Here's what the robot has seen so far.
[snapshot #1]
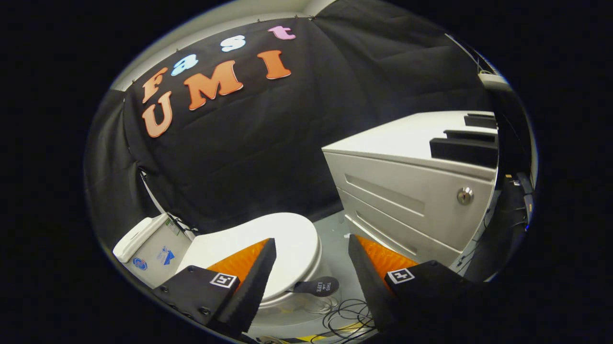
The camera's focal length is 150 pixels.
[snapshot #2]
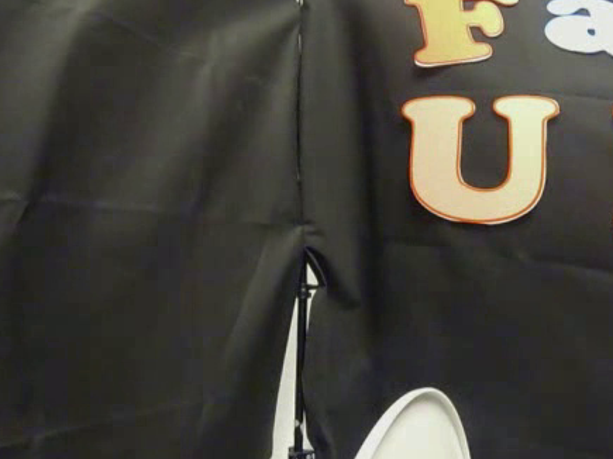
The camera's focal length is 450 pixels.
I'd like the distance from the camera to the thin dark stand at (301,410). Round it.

Around 47 in.

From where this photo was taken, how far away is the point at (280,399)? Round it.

Around 44 in.

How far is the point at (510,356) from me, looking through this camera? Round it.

Around 32 in.

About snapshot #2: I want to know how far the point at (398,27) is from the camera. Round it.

Around 40 in.

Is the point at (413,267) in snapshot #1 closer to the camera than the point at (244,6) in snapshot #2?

Yes.

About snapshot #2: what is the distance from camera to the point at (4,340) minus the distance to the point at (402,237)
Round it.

Around -19 in.

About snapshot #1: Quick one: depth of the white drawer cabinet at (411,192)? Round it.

Around 8 in.

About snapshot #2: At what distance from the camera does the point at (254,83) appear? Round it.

Around 37 in.

